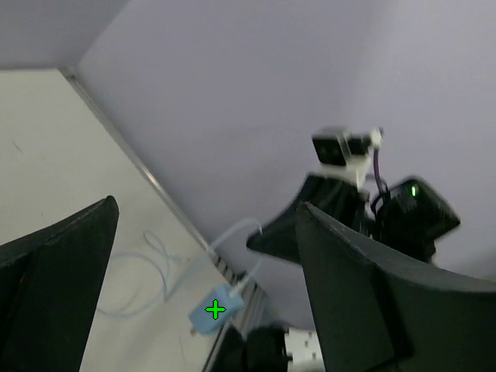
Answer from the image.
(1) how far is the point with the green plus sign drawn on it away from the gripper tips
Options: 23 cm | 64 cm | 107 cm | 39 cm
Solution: 23 cm
